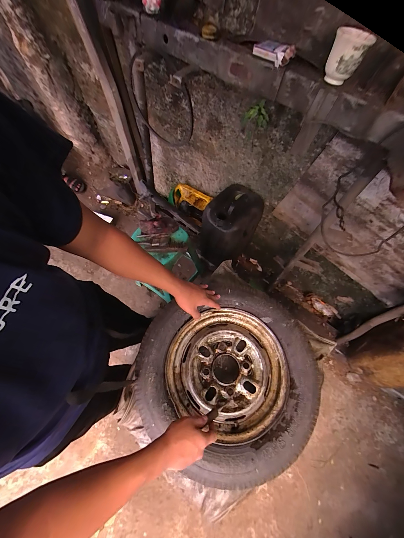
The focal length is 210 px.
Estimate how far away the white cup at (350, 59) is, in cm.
48.0
